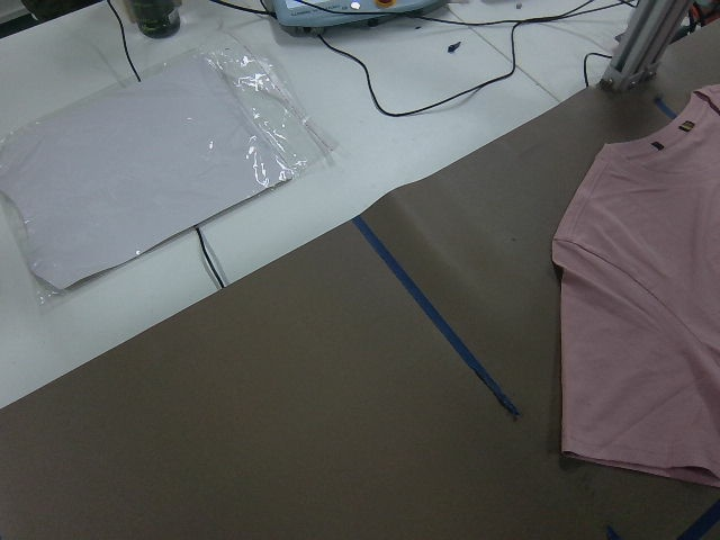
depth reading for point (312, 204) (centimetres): 69.6
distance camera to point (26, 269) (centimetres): 65.0
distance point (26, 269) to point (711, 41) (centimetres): 93.6
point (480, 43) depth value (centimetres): 85.2
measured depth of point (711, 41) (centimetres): 69.1
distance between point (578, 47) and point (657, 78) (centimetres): 22.0
